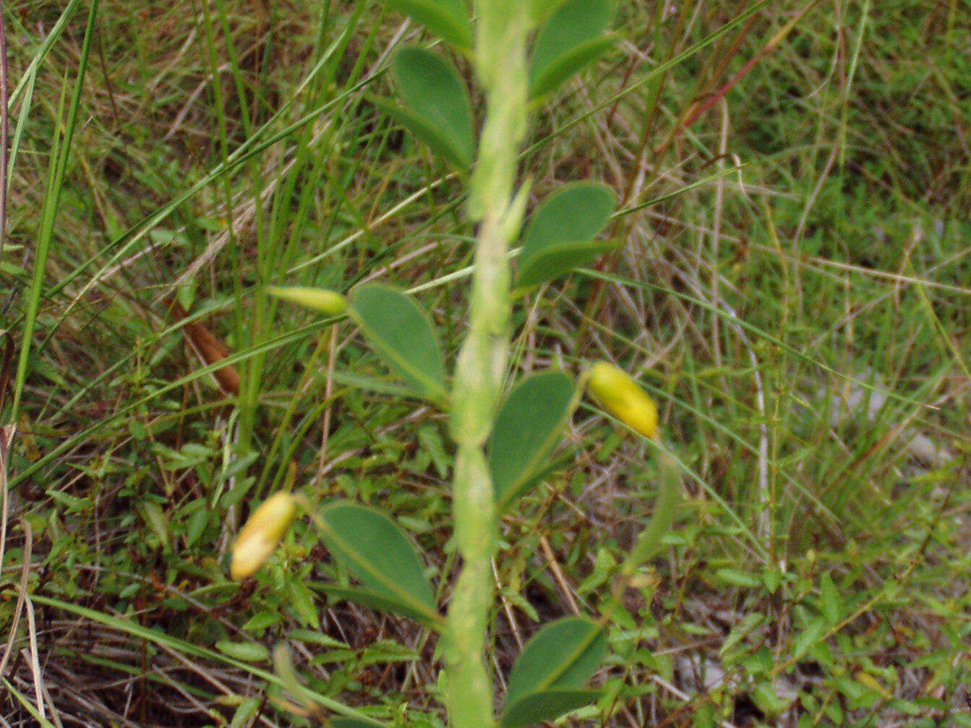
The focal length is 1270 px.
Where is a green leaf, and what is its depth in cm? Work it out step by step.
Location: (528, 431)
Opposite edges: (498, 503), (555, 369)
Size in the image = √((555 − 498)² + (503 − 369)²) = 146 px
Physical size ≈ 2.0 cm
Distance from the camera = focal length × physical size / size in the image = 1270 × 2.0 / 146 = 17.4 cm
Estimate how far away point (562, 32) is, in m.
0.183
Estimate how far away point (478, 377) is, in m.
0.163
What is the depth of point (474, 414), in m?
0.163
